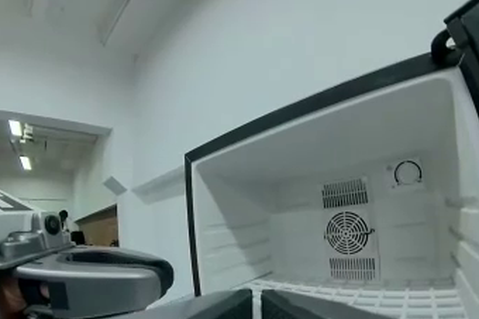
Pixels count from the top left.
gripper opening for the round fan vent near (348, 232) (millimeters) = 84
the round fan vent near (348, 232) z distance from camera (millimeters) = 377
